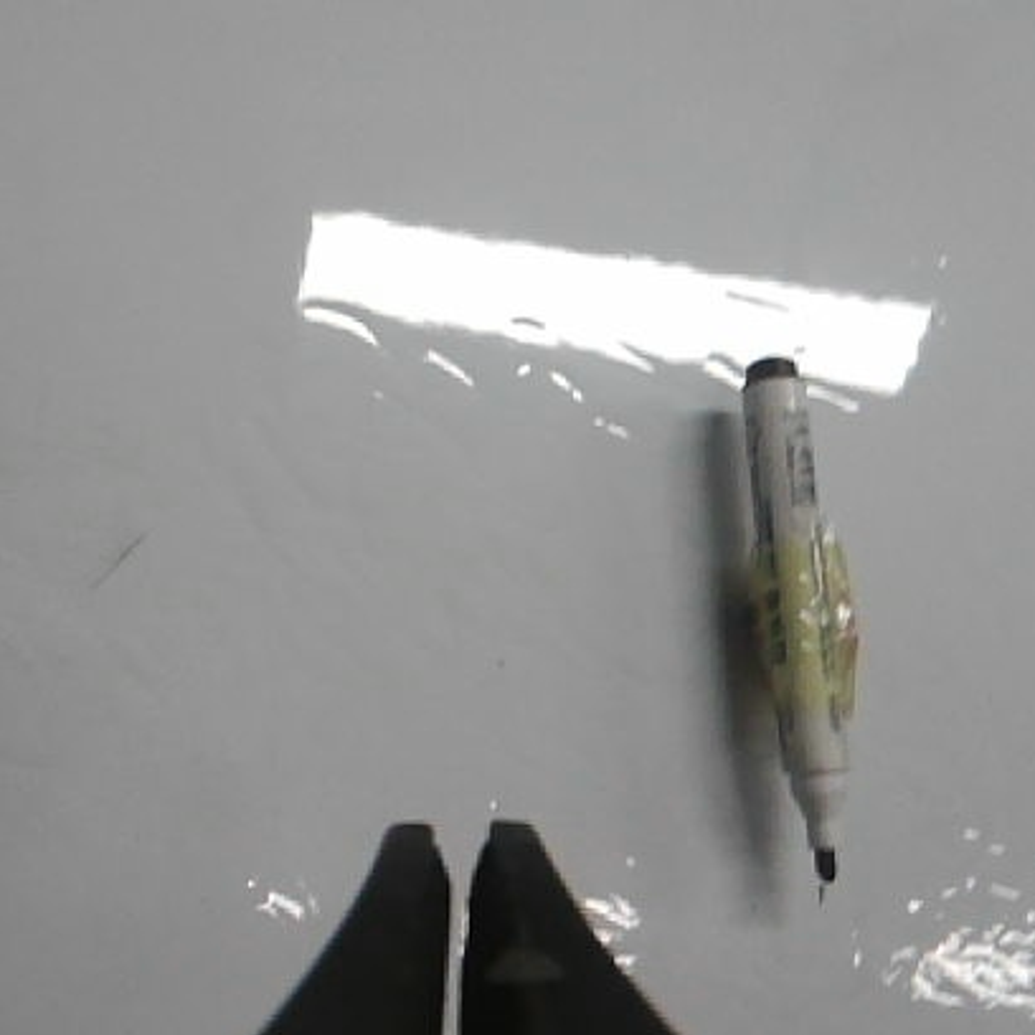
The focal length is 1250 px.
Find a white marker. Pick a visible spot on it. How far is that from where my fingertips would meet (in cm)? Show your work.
Where the fingertips would meet: at (461, 913), depth ≈ 11.6 cm
White marker: at (800, 572), depth ≈ 30.0 cm
Forward = object depth - fingertip depth = 30.0 - 11.6 = 18.4 cm
Right of the fingertips ≈ 8.1 cm
Down from the fingertips ≈ -3.0 cm
Straight-line distance = √(forward² + right² + down²) = √(18.4² + 8.1² + (-3.0)²) = 20.3 cm
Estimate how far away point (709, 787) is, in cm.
31.3
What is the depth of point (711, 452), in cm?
33.2
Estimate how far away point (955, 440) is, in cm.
34.7
